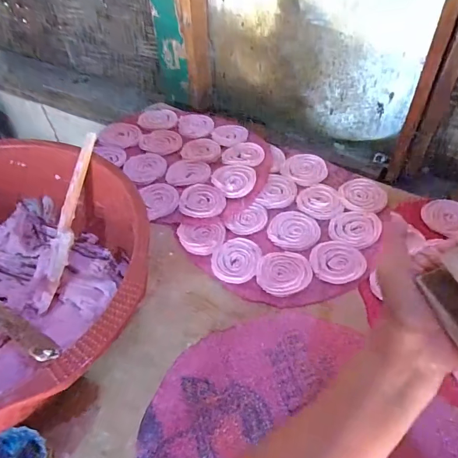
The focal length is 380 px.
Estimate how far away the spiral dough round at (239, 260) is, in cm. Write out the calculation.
Opposite edges: (210, 258), (260, 258)
True size ≈ 7.3 cm
Apparent size = 260 - 210 = 50 px
Distance from the camera = focal length × true size / apparent size = 380 × 7.3 / 50 = 55.5 cm
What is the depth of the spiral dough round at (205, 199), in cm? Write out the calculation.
Opposite edges: (178, 201), (226, 201)
True size ≈ 7.7 cm
Apparent size = 226 - 178 = 48 px
Distance from the camera = focal length × true size / apparent size = 380 × 7.7 / 48 = 61.0 cm
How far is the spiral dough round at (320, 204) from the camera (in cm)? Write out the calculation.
Opposite edges: (295, 202), (341, 202)
True size ≈ 7.7 cm
Apparent size = 341 - 295 = 46 px
Distance from the camera = focal length × true size / apparent size = 380 × 7.7 / 46 = 63.6 cm
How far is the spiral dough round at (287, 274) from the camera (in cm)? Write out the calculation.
Opposite edges: (256, 274), (312, 274)
True size ≈ 8.0 cm
Apparent size = 312 - 256 = 56 px
Distance from the camera = focal length × true size / apparent size = 380 × 8.0 / 56 = 54.3 cm
